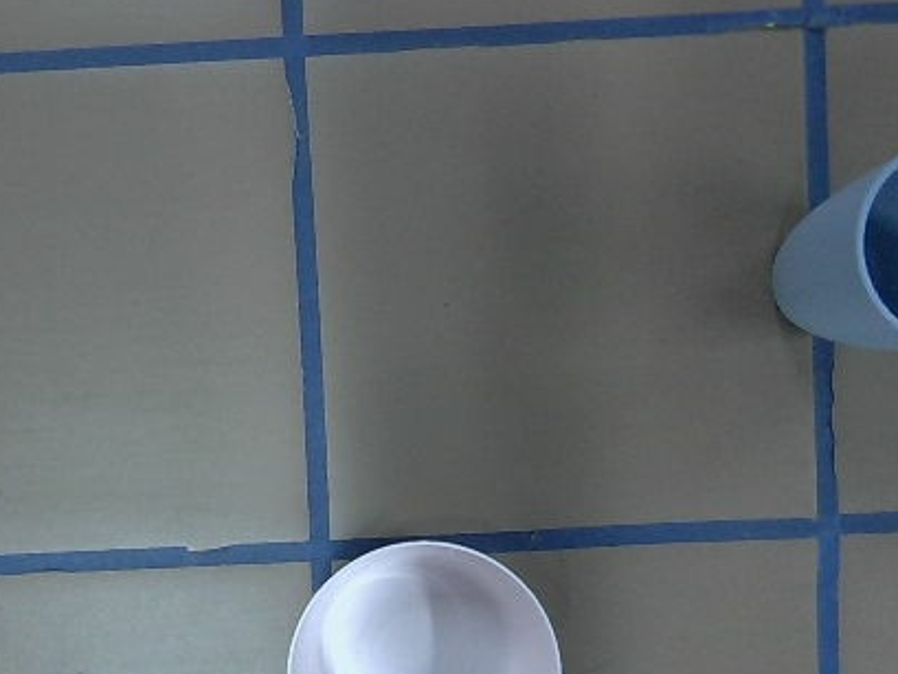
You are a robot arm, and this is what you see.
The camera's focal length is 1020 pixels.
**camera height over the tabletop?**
The camera is at 48.7 cm.

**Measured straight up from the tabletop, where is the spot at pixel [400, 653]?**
It's 0.0 cm up.

